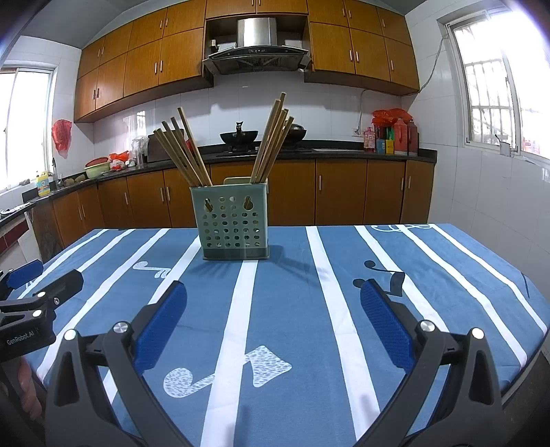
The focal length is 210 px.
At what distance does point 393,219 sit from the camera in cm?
163.3

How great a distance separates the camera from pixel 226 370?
175 mm

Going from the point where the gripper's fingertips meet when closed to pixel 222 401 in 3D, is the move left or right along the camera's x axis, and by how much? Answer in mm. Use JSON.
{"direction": "left", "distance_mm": 49}

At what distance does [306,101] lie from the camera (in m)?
1.782

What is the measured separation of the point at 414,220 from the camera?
5.401 ft

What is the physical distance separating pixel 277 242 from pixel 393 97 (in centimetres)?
233.2

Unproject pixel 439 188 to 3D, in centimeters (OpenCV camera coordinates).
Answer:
(147.8, -31.7, 145.0)

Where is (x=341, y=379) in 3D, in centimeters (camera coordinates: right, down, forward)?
(6.6, 15.4, 16.1)

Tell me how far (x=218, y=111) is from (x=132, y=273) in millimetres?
1884

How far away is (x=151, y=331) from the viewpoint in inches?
2.71

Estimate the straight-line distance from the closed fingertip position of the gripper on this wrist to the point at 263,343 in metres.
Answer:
0.129

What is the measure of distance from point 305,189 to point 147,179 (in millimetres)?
1219

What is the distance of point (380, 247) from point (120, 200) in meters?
1.871

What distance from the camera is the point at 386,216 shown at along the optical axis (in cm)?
162.0

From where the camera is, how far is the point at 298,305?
0.892 ft

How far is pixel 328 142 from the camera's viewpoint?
1.925 metres

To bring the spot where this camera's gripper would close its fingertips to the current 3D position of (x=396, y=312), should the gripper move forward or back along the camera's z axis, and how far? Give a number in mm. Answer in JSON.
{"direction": "back", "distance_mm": 54}

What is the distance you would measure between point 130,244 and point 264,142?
1.380 ft

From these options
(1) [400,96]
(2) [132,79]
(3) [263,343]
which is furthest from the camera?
(1) [400,96]

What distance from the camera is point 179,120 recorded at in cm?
177.6

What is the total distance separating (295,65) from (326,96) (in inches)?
17.36

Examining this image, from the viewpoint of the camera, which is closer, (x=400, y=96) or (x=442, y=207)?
(x=442, y=207)

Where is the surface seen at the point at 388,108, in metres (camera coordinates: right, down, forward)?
(1.245, -1.253, 1.797)

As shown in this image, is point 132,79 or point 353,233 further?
point 132,79

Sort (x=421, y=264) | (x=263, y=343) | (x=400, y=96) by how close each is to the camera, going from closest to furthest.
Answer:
(x=263, y=343) < (x=421, y=264) < (x=400, y=96)

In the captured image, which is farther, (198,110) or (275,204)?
(198,110)

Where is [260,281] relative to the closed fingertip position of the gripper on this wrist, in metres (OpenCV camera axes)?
(-0.023, 0.054, 0.199)
